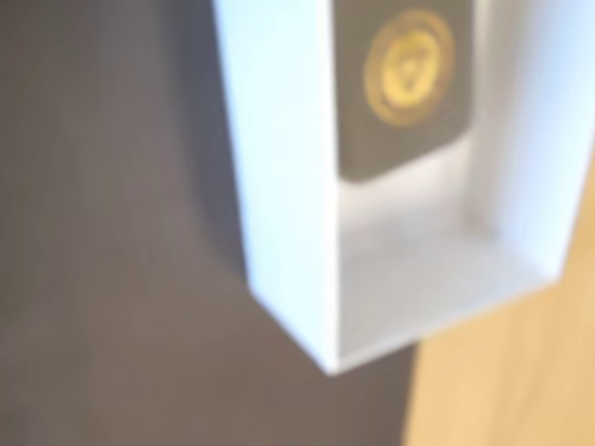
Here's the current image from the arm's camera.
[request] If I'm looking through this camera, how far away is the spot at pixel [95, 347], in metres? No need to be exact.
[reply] roughly 0.19 m
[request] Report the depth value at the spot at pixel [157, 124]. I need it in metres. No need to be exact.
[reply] roughly 0.18 m
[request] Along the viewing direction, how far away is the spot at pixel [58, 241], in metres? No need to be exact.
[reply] roughly 0.17 m
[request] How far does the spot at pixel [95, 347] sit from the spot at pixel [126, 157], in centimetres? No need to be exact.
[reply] roughly 9 cm
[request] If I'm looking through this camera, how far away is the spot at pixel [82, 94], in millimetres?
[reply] roughly 168 mm
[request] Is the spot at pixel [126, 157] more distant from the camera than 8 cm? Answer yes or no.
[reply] yes
